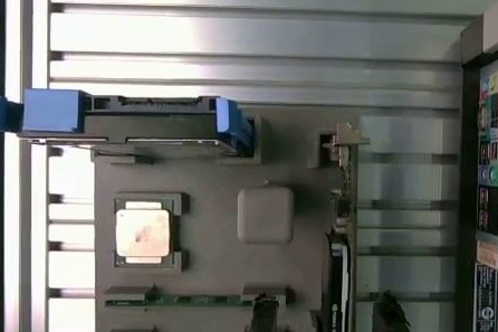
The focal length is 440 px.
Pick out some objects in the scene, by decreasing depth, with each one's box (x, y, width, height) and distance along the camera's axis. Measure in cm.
green RAM stick: [105, 294, 147, 13]; 35.0 cm
CPU processor: [114, 192, 70, 80]; 34.9 cm
gray square block: [237, 184, 57, 60]; 22.7 cm

